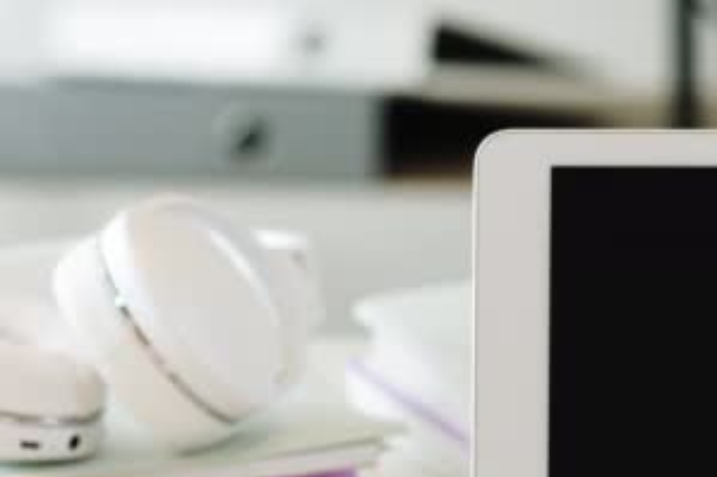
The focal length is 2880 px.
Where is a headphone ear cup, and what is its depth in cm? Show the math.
Location: (125, 353)
Opposite edges: (61, 260), (195, 447)
Apparent size = √((195 - 61)² + (447 - 260)²) = 230 px
Physical size ≈ 7.8 cm
Depth = focal length × physical size / apparent size = 2880 × 7.8 / 230 = 97.7 cm
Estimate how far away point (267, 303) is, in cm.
101.4
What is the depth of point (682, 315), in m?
0.805
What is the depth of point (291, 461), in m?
1.022
